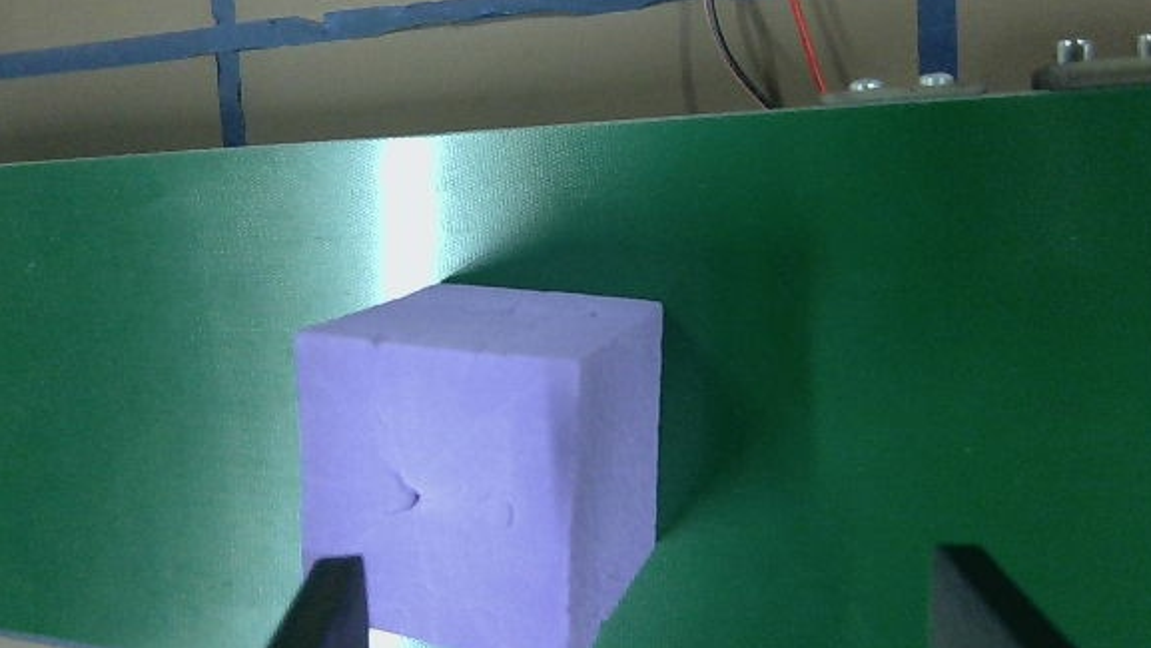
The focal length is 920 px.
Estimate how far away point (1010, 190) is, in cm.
19.0
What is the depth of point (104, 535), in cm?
27.8
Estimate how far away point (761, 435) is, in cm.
21.3
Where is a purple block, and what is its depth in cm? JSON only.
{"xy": [481, 465], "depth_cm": 17.1}
